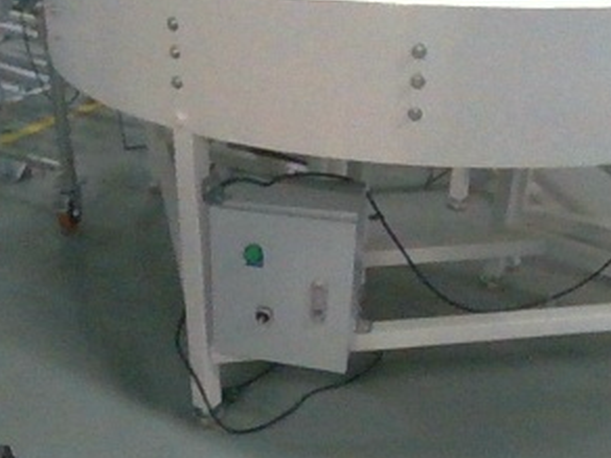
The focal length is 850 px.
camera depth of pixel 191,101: 4.5 feet
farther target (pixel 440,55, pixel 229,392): pixel 229,392
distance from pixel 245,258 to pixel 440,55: 1.7 feet
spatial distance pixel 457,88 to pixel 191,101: 1.4 feet
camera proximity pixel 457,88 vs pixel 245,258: pixel 457,88
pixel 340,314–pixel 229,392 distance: 1.3 feet
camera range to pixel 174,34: 4.4 feet
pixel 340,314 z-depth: 4.9 feet
